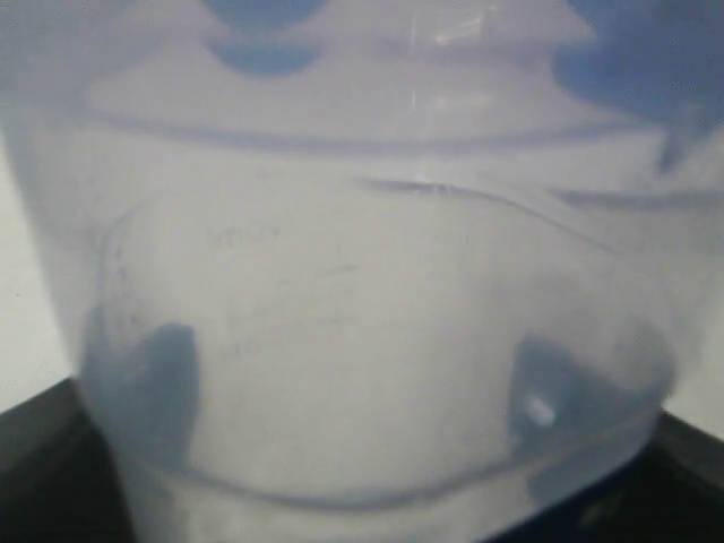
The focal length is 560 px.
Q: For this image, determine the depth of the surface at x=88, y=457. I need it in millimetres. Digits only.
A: 72
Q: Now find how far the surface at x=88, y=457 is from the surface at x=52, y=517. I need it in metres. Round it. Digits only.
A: 0.01
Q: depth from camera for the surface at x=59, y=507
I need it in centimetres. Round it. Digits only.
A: 6
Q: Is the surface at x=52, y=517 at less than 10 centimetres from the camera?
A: Yes
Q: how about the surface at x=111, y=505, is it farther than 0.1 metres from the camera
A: No
